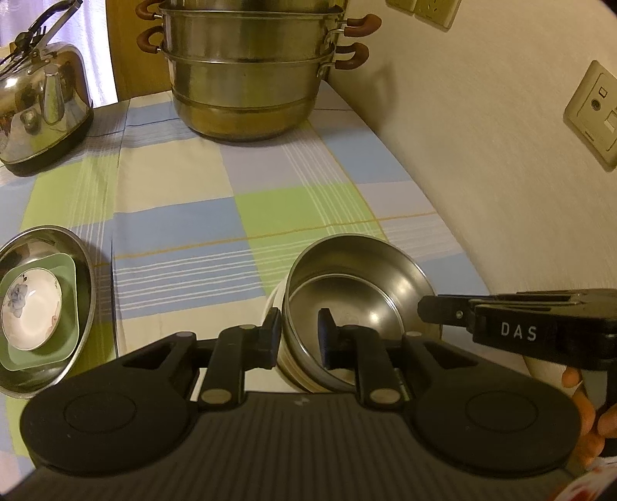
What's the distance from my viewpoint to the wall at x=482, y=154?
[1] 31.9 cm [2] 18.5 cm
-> 1
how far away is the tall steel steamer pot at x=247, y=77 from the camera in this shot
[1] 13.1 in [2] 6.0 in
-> 1
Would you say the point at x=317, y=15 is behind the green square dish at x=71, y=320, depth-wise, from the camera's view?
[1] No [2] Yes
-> 2
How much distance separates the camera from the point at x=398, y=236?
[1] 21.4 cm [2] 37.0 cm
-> 2
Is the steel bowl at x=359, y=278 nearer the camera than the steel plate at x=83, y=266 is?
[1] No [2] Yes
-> 2
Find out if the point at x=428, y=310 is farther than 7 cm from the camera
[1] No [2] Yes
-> 2
